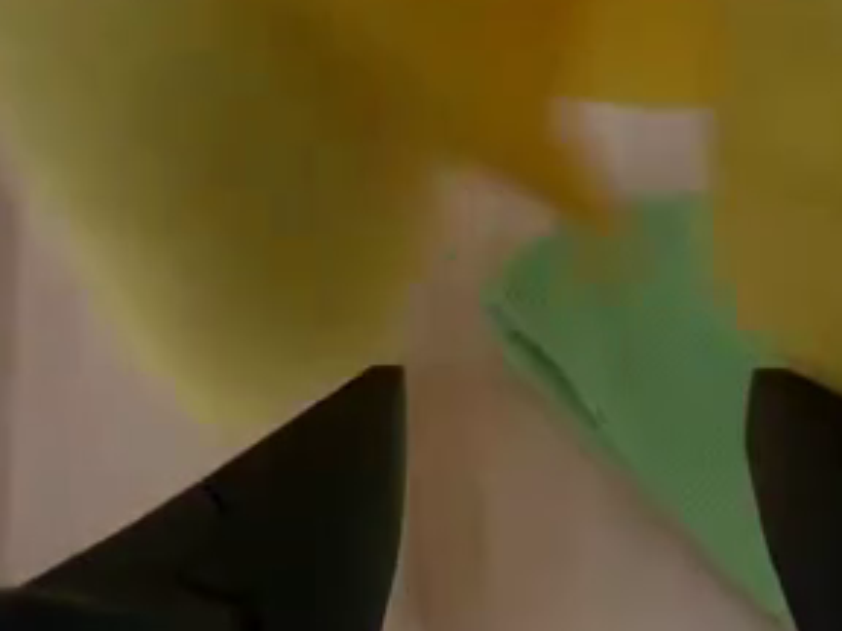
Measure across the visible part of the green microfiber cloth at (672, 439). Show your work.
Physical size ≈ 10.8 cm
Opposite edges: (582, 234), (736, 584)
Size in the image = sqrt((736 - 582)^2 + (584 - 234)^2) = 382 px
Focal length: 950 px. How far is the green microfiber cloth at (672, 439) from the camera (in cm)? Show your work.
Distance = focal length * physical size / size in the image = 950 * 10.8 / 382 = 26.9 cm
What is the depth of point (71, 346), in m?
0.27
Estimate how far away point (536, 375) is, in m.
0.27
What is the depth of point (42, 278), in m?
0.28
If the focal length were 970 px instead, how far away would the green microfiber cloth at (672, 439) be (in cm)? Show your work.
Distance = focal length * physical size / size in the image = 970 * 10.8 / 382 = 27.4 cm
